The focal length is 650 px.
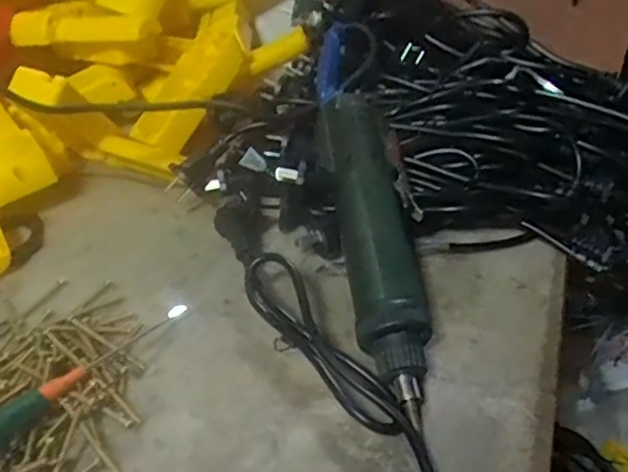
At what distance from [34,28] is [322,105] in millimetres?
286

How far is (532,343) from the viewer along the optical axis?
384mm

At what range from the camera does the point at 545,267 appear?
43.1 cm

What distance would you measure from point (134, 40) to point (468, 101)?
272 mm

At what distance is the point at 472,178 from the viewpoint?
1.476 feet

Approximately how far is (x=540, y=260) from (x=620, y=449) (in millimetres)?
927

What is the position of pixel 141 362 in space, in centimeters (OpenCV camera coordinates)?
(-10.4, 7.7, 39.0)

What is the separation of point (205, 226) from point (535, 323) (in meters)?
0.244

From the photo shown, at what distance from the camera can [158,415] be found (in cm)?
36.3

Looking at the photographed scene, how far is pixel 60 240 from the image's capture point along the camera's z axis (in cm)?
49.0

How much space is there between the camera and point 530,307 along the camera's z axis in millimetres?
411

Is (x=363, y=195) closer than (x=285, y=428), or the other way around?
(x=285, y=428)

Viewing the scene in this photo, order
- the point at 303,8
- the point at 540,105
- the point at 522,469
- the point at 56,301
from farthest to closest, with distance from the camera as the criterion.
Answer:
the point at 303,8 > the point at 540,105 > the point at 56,301 > the point at 522,469

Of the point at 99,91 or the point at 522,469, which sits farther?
the point at 99,91

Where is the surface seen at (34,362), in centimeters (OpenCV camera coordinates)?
(-16.1, 7.3, 37.3)

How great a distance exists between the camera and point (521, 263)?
0.430 metres

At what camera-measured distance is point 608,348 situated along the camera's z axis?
49.75 inches

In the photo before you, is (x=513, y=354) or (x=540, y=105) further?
(x=540, y=105)

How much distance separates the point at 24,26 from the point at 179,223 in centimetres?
23.9

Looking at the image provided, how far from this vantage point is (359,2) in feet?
1.879

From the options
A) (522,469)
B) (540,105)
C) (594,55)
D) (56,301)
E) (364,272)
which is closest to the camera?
(522,469)

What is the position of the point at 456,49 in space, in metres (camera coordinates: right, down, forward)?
(0.118, -0.154, 0.532)

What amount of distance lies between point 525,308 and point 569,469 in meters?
0.633
